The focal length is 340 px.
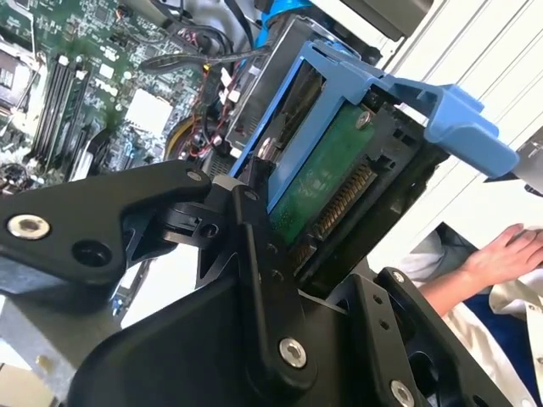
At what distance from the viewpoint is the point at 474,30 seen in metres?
0.37

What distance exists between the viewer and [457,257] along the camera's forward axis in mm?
771

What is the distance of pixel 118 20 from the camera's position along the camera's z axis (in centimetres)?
35.8

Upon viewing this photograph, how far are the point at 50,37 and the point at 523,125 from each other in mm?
584

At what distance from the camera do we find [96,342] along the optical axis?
2.47 inches

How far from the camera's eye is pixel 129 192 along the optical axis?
87 mm

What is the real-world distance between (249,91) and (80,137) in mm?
264

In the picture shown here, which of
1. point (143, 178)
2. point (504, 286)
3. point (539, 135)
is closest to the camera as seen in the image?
point (143, 178)

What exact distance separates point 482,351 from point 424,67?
1.913 ft

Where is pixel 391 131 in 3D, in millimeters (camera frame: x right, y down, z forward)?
(33, -19, 92)

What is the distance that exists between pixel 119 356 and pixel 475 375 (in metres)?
0.09

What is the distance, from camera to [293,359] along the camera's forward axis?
64mm

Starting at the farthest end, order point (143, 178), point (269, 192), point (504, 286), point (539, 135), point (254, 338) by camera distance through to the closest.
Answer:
point (504, 286), point (539, 135), point (269, 192), point (143, 178), point (254, 338)

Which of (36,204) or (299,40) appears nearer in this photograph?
(36,204)

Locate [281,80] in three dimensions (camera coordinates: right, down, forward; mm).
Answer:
(8, -94, 259)

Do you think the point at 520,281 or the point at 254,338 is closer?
the point at 254,338

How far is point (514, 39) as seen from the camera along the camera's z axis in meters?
0.38

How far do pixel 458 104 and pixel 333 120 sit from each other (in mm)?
45

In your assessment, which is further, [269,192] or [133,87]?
[133,87]

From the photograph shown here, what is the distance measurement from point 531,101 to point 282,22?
35.1 cm

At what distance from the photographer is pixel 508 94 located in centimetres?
41.1

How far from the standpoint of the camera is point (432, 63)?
1.289 feet

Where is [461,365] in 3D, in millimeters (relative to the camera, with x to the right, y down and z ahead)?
(52, 44, 91)
